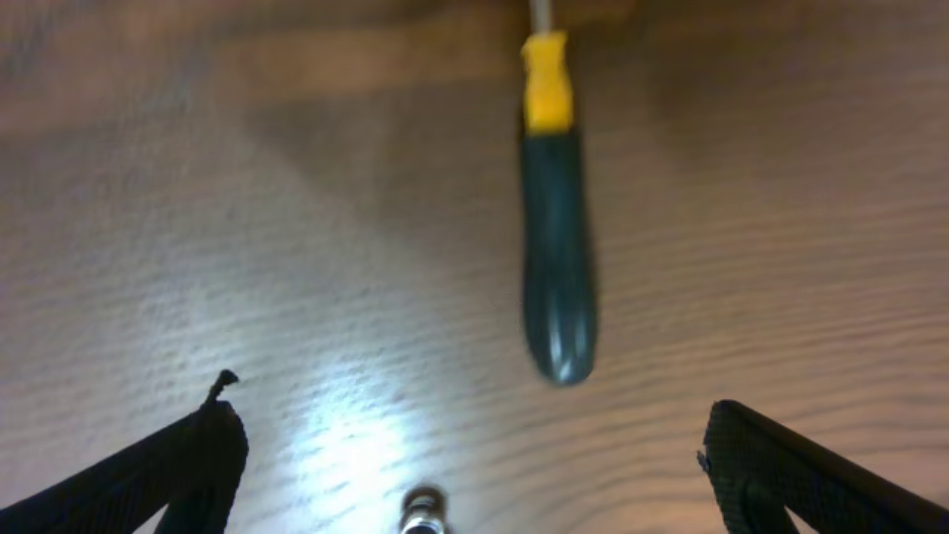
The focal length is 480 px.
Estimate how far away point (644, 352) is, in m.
0.164
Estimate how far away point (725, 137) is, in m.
0.145
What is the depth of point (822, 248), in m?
0.159
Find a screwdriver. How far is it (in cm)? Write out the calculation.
Position in the image: (558, 266)
Opposite edges: (523, 193), (583, 192)
Apparent size = sqrt((583 - 523)^2 + (193 - 192)^2) = 60 px
Physical size ≈ 1.7 cm
Depth = focal length * physical size / apparent size = 480 * 1.7 / 60 = 13.6 cm
